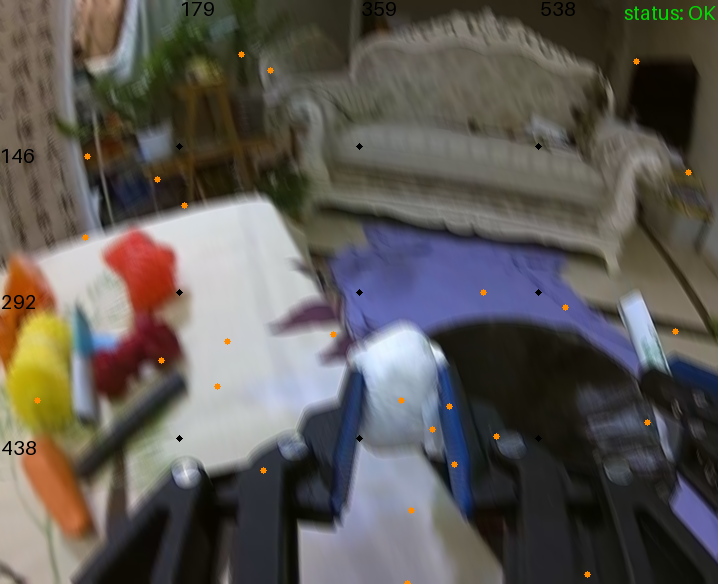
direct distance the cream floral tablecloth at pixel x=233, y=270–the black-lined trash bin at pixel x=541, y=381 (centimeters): 32.3
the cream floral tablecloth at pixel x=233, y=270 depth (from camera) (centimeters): 28.9
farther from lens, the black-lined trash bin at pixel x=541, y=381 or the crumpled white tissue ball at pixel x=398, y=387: black-lined trash bin
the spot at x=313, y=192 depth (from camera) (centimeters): 172.1
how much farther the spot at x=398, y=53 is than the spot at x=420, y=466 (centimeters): 168.5
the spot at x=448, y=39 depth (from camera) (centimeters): 176.7
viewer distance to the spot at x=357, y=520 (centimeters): 13.2
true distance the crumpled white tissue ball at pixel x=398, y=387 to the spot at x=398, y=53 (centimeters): 229.0
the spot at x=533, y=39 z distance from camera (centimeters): 160.6
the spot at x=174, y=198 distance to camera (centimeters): 153.5
